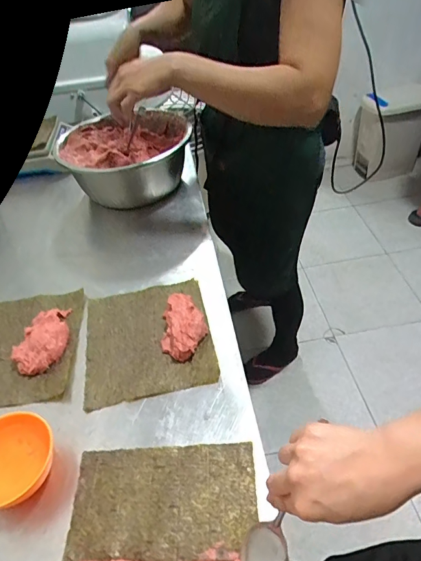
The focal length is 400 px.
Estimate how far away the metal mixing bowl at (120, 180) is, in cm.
90.7
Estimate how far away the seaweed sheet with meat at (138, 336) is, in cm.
60.4
